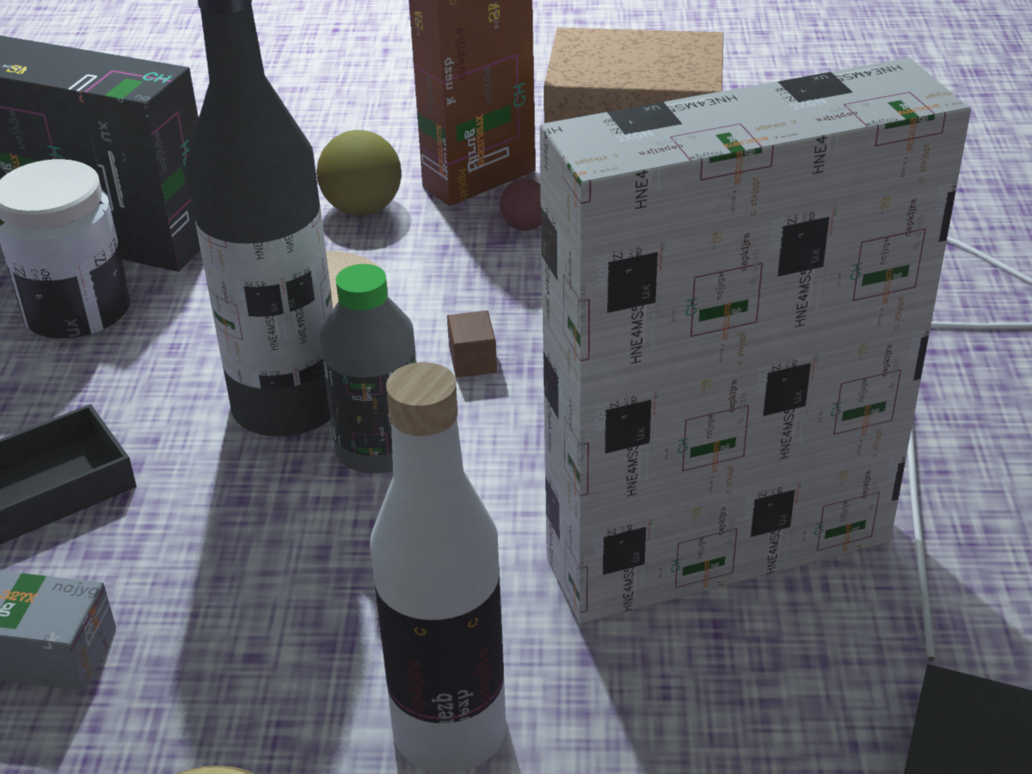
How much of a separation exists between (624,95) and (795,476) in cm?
43.9

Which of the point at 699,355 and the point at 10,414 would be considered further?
the point at 10,414

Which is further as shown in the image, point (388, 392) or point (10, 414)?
point (10, 414)

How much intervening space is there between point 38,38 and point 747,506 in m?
0.955

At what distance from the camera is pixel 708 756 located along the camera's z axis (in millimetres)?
762

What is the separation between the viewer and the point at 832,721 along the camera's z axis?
2.549 ft

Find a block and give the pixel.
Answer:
(472, 343)

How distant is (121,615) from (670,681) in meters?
0.314

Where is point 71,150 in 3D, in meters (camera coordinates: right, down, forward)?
(-0.325, -0.174, 1.085)

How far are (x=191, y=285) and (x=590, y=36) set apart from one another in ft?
1.272

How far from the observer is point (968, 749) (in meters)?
0.729

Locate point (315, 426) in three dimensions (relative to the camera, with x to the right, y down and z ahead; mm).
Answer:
(-132, 26, 972)

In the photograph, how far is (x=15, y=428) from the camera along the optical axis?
98.1 cm

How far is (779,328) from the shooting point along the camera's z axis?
746mm

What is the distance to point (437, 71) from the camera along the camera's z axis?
1115mm

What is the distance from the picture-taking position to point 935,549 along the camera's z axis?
87.3 cm

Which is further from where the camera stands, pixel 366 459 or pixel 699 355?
pixel 366 459

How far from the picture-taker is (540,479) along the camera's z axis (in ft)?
3.050
